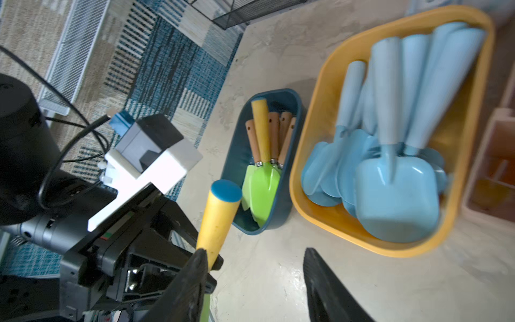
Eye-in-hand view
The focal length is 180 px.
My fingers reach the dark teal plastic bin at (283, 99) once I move two inches to the right, one inch up and twelve inches forward.
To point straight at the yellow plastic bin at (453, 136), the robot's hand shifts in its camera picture up.
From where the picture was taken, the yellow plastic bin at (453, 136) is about eight inches away.
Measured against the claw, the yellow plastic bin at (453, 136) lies right.
